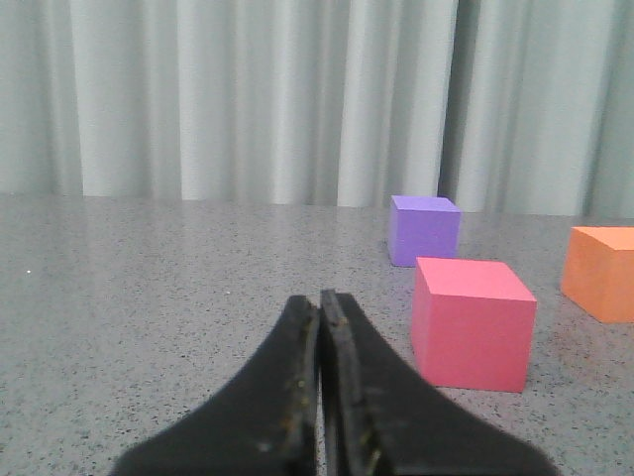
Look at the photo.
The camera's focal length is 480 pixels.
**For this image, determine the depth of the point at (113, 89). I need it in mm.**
about 703 millimetres

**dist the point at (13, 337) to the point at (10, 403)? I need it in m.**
about 0.080 metres

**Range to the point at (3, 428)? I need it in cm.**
about 24.9 centimetres

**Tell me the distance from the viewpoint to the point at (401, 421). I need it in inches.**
about 2.6 inches

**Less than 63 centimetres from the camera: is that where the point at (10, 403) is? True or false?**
true

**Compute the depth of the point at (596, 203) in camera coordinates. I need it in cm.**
about 74.5 centimetres

